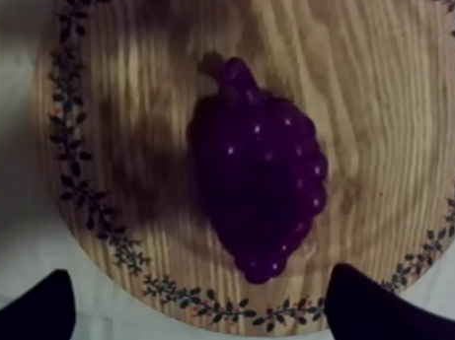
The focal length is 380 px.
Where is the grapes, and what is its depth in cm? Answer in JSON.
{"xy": [260, 183], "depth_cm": 23.1}
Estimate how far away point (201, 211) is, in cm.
27.1
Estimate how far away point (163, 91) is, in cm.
25.4
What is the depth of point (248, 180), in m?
0.230
